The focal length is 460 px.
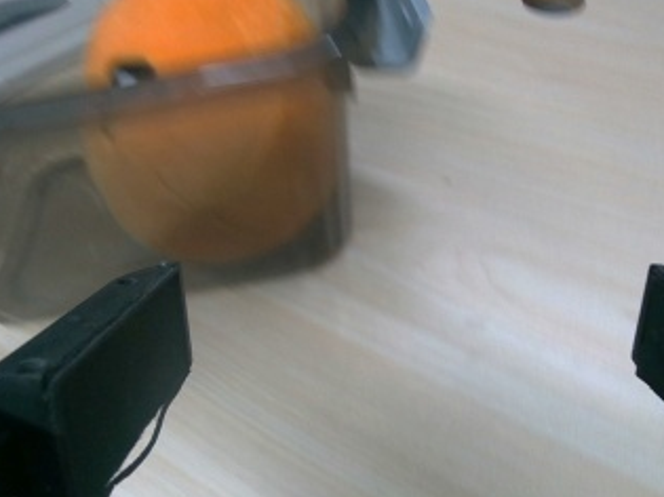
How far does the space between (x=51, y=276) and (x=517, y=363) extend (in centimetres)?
21.5

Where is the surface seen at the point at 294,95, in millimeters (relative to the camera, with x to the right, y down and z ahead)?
(-13, -54, 163)

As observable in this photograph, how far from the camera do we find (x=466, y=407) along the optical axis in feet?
0.623

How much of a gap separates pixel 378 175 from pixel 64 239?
0.160 metres

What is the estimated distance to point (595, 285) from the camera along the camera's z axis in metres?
0.212

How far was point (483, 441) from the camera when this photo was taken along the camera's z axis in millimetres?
182

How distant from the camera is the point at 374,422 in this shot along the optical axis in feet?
0.631

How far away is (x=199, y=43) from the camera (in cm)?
17.5

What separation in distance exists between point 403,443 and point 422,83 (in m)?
0.234

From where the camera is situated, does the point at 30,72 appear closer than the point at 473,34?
No

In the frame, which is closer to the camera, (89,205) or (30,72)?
(89,205)

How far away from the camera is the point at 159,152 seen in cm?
16.6

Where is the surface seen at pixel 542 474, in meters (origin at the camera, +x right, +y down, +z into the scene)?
(0.082, 0.088, 0.172)

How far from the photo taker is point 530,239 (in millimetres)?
231

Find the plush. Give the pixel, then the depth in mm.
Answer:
(207, 152), 170 mm

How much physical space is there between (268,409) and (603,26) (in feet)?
1.157

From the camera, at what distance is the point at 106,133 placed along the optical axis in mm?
155

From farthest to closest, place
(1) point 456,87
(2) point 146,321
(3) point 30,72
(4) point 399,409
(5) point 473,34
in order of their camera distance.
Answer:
(3) point 30,72, (5) point 473,34, (1) point 456,87, (4) point 399,409, (2) point 146,321
